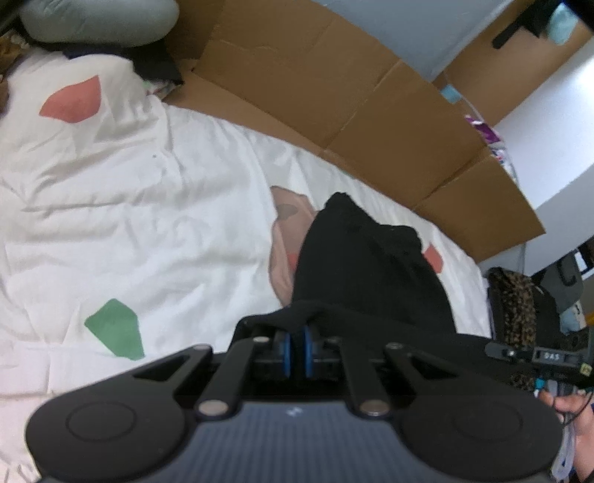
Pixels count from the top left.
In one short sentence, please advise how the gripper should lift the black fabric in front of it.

Pinch a raised fold of the fabric firmly and lift it slowly so that the sheet beneath is not caught.

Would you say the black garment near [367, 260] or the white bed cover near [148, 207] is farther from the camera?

The black garment.

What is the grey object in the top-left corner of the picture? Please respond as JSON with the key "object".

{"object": "pillow or cushion"}

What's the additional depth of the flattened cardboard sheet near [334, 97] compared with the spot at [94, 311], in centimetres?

Around 23.6 centimeters.

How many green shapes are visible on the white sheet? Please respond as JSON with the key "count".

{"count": 1}

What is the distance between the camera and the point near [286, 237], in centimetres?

Around 30.0 centimeters.

